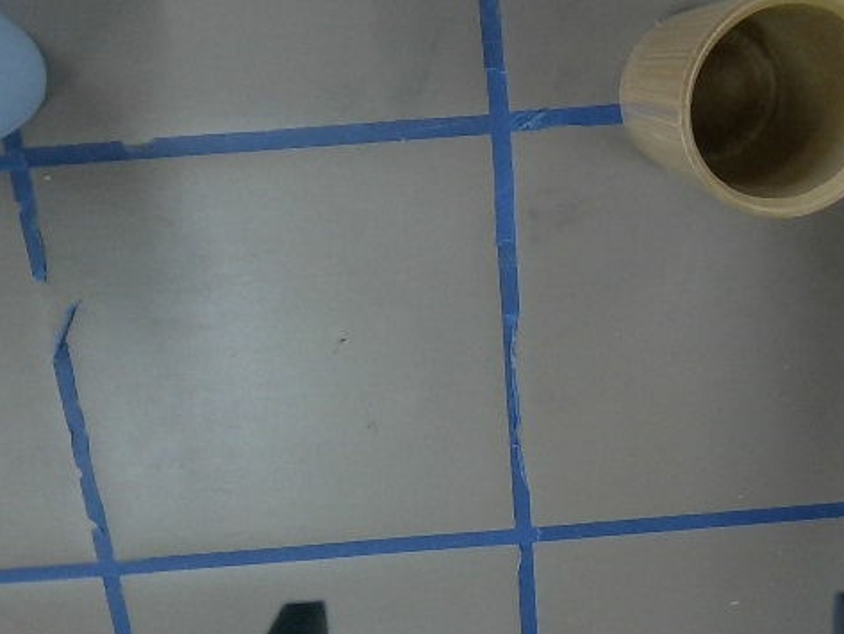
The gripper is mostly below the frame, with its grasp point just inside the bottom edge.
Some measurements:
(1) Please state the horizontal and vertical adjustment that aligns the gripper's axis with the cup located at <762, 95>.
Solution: Right 11.0cm, up 13.7cm.
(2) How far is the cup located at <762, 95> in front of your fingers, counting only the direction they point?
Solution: 26.6cm.
